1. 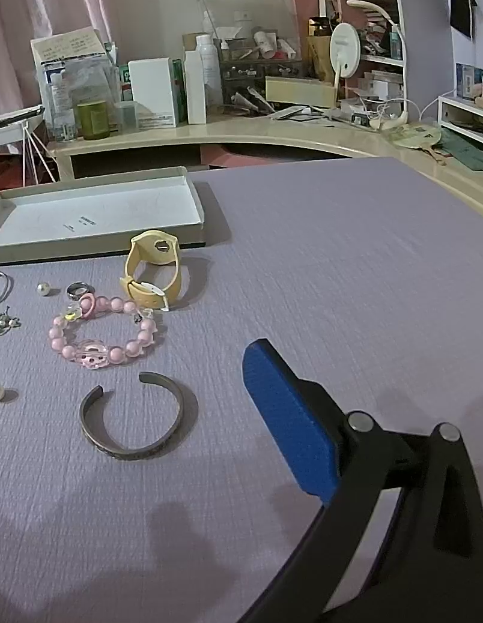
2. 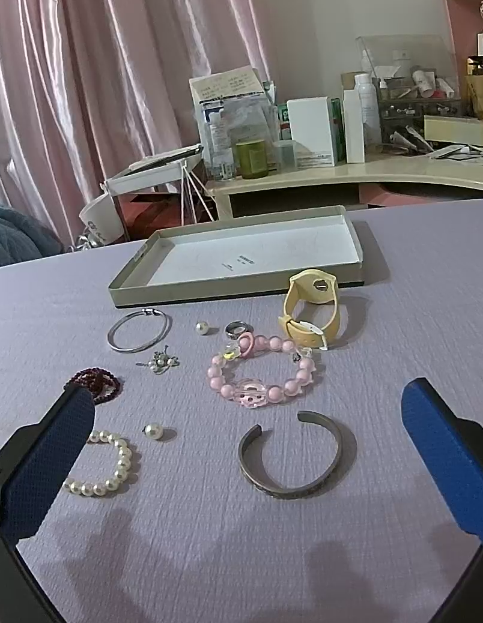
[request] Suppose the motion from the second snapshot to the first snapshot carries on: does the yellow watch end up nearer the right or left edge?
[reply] Left
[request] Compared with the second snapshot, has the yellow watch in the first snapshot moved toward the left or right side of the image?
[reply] Left
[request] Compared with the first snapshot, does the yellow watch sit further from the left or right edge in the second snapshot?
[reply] Left
